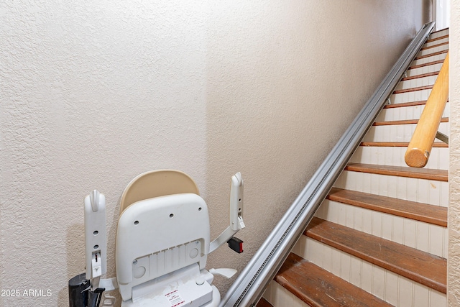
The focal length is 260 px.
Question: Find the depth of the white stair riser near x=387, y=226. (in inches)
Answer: Approximately 56.4 inches.

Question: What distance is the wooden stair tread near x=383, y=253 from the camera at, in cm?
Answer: 130.4 centimetres.

